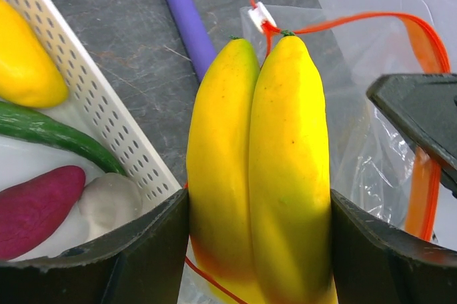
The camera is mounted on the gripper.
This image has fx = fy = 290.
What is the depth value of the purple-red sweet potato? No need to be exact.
21 centimetres
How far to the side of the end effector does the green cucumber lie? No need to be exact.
21 centimetres to the left
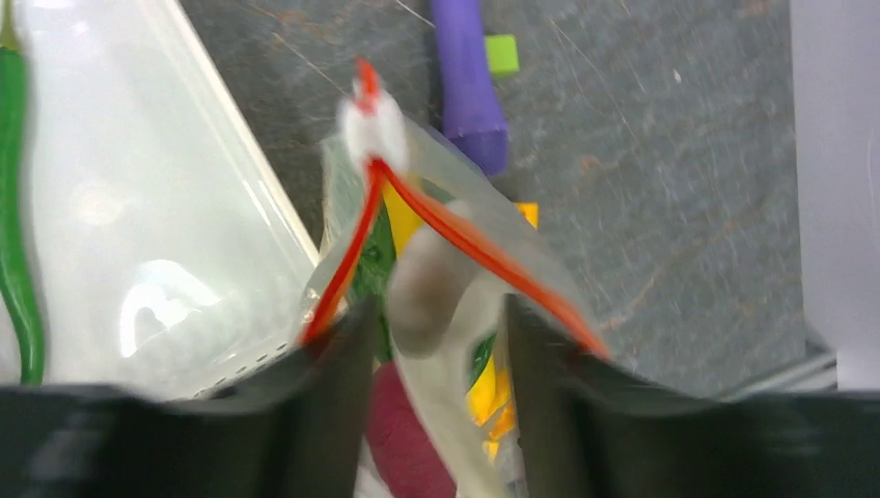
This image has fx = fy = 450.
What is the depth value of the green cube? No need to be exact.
33 centimetres
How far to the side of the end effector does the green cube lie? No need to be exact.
4 centimetres to the right
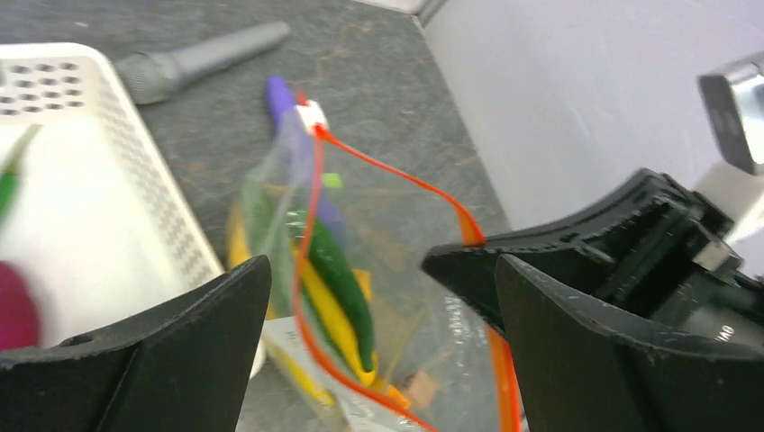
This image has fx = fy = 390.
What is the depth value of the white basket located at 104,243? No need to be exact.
33 centimetres
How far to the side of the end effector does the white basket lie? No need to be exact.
24 centimetres to the left
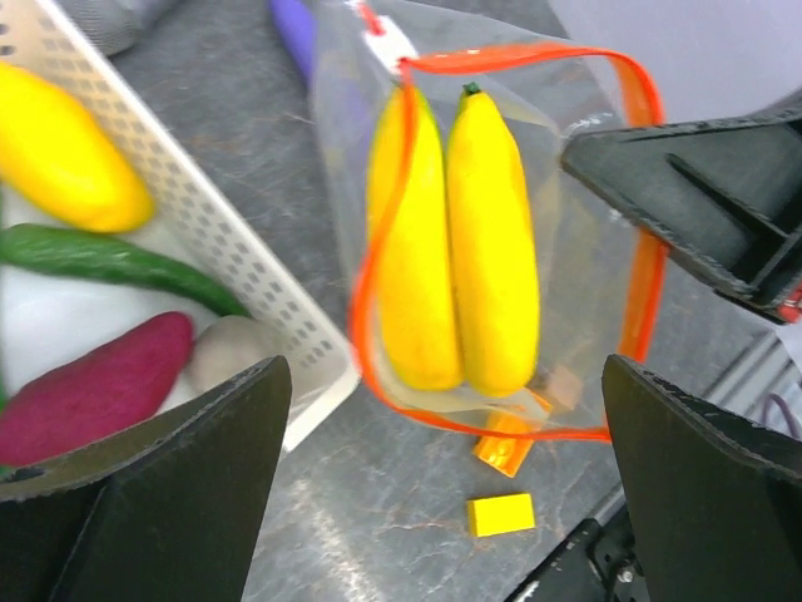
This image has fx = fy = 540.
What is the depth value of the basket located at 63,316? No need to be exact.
32 centimetres
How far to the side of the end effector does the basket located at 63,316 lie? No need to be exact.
23 centimetres to the left
